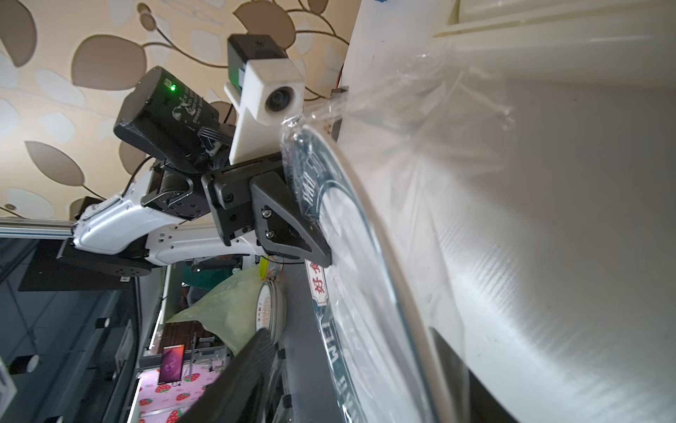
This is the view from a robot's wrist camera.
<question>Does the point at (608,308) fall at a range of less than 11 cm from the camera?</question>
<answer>no</answer>
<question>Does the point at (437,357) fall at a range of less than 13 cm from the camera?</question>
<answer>yes</answer>
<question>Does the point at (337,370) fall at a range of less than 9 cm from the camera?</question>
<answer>no</answer>
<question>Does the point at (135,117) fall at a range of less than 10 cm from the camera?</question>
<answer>no</answer>
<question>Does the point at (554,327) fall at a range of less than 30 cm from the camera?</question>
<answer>yes</answer>
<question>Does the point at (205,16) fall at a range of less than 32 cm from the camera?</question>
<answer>no</answer>
